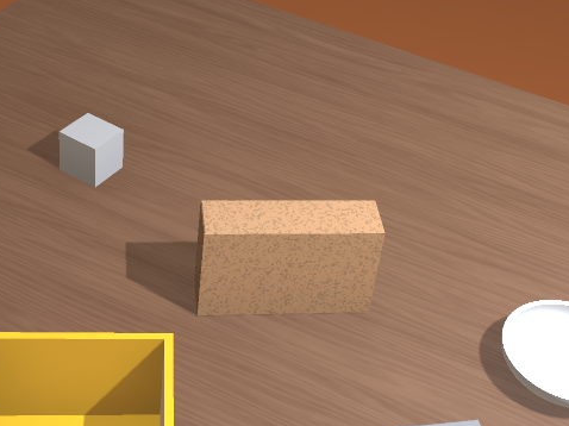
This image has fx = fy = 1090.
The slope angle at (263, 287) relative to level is 90 deg.
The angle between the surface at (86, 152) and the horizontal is 89 deg.
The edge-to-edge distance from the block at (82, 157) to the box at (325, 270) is 5 inches.
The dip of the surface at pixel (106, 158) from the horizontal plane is 90 deg.
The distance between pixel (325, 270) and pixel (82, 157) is 9 inches.
